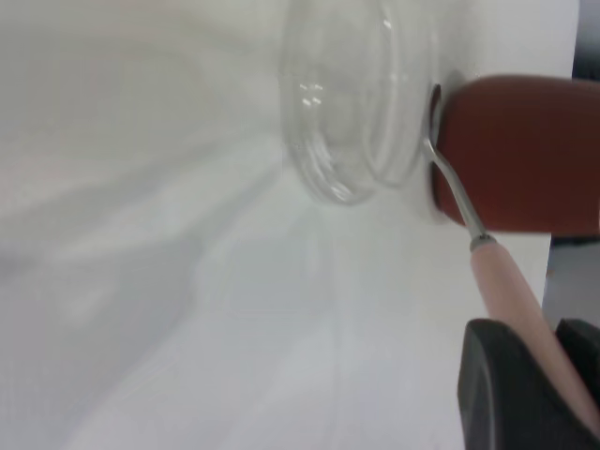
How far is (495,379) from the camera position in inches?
3.96

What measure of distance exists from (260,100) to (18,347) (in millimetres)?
102

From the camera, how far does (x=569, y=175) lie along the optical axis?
28.9 centimetres

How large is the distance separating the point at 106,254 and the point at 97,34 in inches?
2.02

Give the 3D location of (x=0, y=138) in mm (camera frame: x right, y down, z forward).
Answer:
(-60, -18, 114)

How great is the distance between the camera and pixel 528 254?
697 mm

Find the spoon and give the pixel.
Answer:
(505,282)

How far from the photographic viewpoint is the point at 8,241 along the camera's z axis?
4.70 inches

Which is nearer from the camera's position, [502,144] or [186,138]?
[186,138]

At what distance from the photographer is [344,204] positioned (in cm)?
24.7

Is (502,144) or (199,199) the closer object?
(199,199)

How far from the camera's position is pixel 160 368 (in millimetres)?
165

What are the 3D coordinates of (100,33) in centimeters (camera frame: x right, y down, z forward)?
(-4.6, -4.5, 13.0)

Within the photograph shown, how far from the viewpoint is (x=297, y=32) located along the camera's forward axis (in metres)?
0.20

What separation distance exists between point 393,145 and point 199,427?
0.537 feet

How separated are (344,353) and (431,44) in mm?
170

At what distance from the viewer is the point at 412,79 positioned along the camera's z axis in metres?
0.29

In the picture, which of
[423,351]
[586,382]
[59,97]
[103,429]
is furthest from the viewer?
[423,351]
